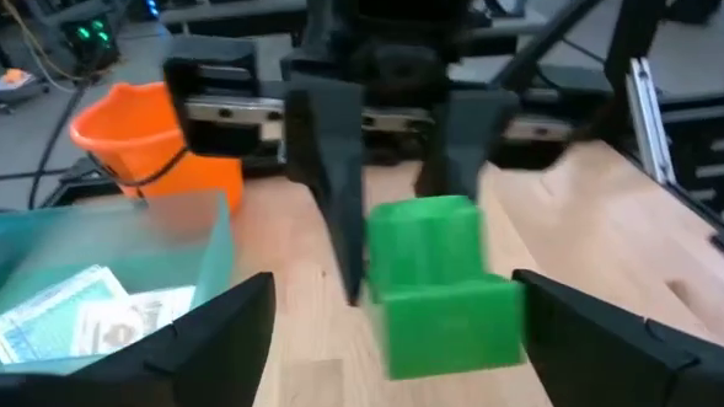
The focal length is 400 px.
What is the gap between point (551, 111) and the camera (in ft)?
0.605

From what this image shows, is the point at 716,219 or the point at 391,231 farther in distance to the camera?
the point at 716,219

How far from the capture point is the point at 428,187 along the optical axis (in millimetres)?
174

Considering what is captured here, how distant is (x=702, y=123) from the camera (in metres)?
0.542

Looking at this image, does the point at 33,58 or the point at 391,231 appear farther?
the point at 33,58

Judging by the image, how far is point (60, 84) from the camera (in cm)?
354.9

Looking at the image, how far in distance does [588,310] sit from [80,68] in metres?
4.583

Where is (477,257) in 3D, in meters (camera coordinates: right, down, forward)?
(0.027, 0.013, 0.094)

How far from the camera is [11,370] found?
263 millimetres

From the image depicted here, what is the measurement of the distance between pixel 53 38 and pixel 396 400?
467.8 centimetres

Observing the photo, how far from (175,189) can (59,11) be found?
4.643 meters

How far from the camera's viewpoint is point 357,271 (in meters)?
0.129

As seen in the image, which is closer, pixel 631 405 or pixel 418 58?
pixel 631 405

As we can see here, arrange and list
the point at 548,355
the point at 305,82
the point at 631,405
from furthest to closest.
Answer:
the point at 305,82, the point at 548,355, the point at 631,405

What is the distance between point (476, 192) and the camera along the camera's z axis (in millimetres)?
145

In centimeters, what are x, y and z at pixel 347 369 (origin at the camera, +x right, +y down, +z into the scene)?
(-1.1, 12.5, 29.6)

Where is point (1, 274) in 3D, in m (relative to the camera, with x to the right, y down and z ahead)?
(-0.367, 0.072, 0.391)

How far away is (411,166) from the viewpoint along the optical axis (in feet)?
1.711

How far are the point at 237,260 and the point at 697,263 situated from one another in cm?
42.9

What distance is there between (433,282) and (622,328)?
0.037m

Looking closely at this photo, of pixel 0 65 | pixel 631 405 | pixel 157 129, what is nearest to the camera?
pixel 631 405

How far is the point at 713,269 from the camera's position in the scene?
0.350 m

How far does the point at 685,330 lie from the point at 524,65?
0.318 m
